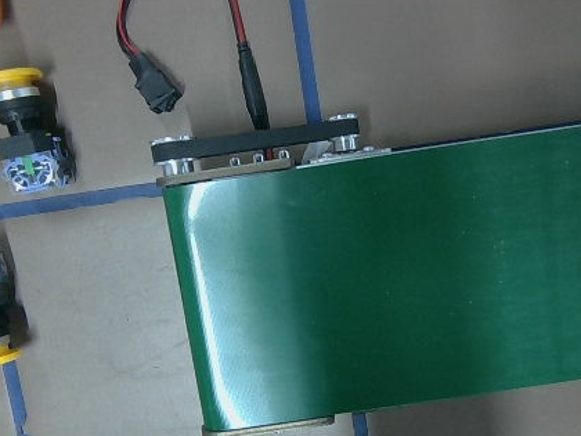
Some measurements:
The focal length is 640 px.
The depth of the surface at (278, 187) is 37 centimeters.
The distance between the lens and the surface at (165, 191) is 38 centimeters.
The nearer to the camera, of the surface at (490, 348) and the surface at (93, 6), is the surface at (490, 348).
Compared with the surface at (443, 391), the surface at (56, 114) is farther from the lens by 8 centimeters.
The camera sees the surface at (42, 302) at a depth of 46 centimeters.
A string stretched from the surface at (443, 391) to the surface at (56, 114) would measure 31 centimeters.
